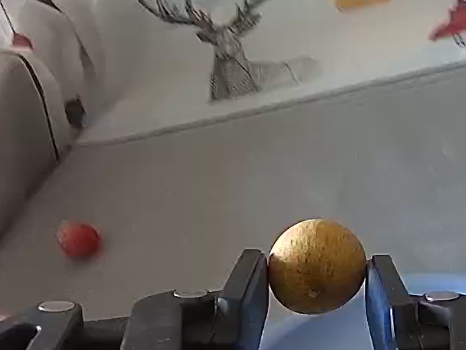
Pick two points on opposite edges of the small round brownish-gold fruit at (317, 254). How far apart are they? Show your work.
Real size ≈ 2.1 cm
Edges: (317, 219), (317, 314)
Size in the image = 314 - 219 = 95 px
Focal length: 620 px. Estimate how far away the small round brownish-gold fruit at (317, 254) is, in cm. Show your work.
Depth = focal length × real size / size in the image = 620 × 2.1 / 95 = 13.7 cm
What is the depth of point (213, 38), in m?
0.679
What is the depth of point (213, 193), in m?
0.503
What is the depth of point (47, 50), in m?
0.633
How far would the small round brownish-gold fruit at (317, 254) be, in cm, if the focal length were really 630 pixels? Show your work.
Depth = focal length × real size / size in the image = 630 × 2.1 / 95 = 13.9 cm
